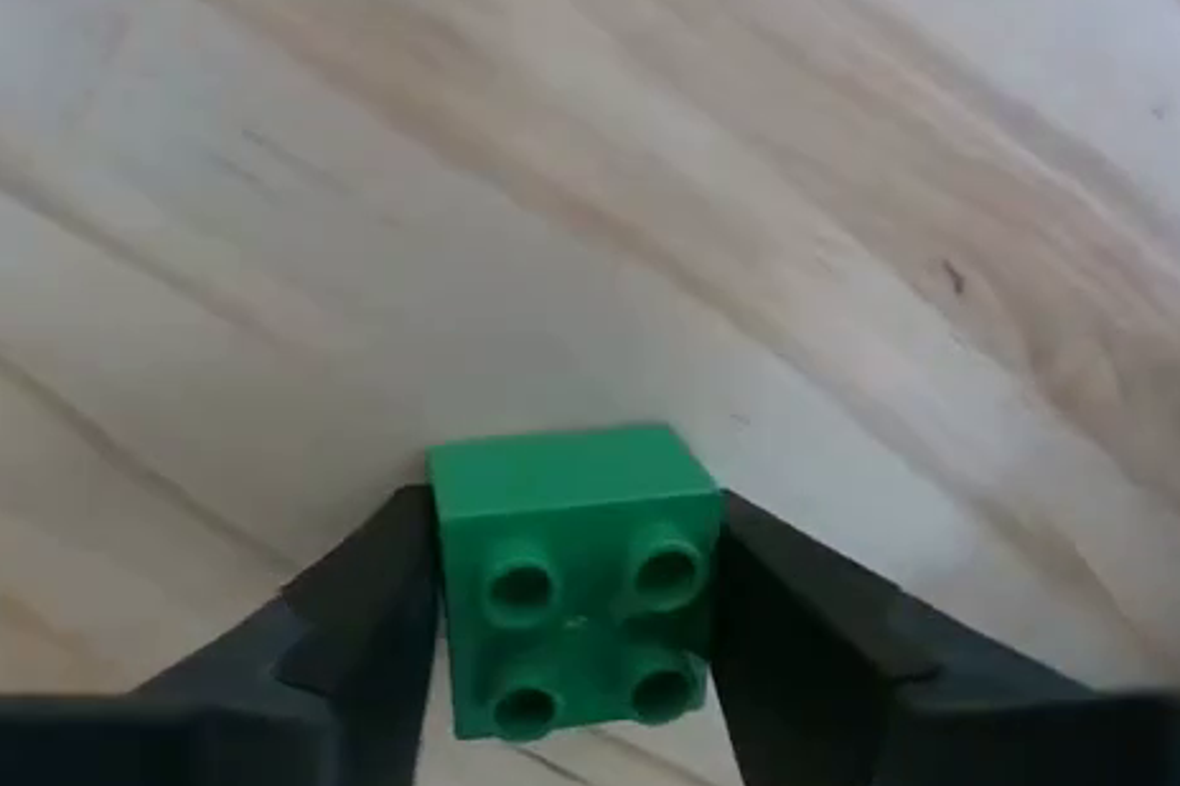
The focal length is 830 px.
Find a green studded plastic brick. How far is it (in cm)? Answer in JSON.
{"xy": [576, 510], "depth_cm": 8.9}
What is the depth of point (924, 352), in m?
0.109
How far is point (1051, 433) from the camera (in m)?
0.117
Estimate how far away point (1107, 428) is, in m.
0.118
